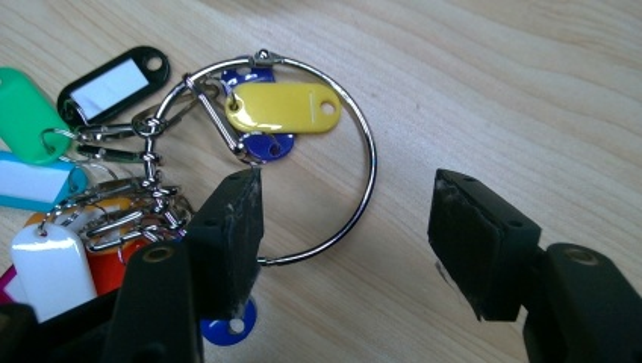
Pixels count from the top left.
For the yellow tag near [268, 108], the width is 0.020 meters.
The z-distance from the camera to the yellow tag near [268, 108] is 0.134 meters.
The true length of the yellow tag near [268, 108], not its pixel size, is 0.048 meters.
